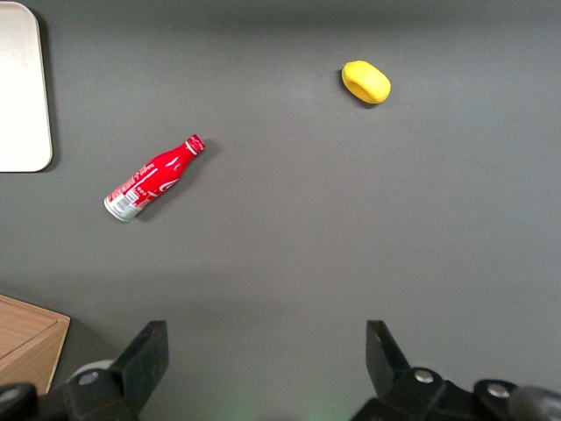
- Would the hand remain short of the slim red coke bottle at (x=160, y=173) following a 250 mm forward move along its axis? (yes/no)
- Yes.
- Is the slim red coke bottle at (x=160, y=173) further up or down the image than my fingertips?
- Up.
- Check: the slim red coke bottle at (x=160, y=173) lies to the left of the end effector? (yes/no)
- Yes.
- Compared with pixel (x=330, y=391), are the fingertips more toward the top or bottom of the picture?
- Top.
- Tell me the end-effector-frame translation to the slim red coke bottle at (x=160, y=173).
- Left 187 mm, then up 64 mm, then forward 387 mm.
